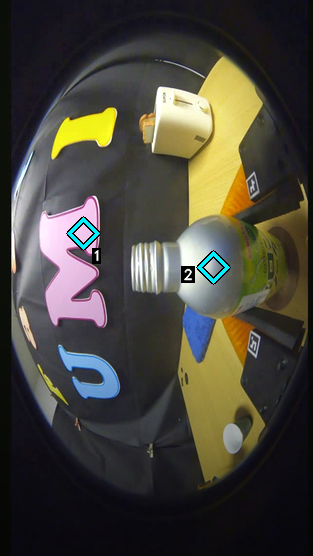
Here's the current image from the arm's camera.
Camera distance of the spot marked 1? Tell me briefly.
Somewhere near 12.4 inches.

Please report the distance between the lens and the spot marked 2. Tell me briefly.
It's roughly 2.9 inches from the lens.

